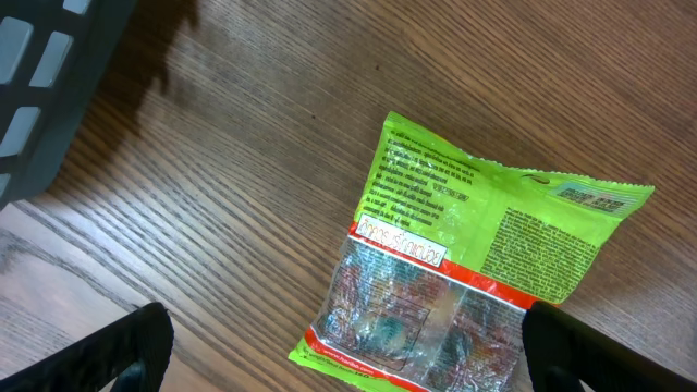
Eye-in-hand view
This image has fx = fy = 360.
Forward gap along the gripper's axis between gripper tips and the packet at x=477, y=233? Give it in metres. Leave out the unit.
0.089
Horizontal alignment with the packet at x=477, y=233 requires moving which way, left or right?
right
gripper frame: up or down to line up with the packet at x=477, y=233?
down
